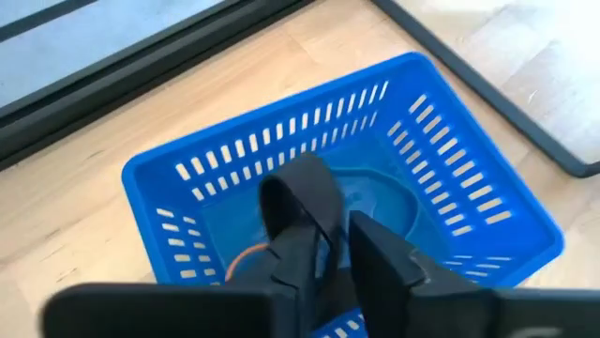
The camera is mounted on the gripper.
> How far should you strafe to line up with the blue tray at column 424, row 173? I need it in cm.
Just about 6.1 centimetres right.
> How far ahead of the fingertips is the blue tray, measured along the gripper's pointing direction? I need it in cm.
Close to 7.1 centimetres.
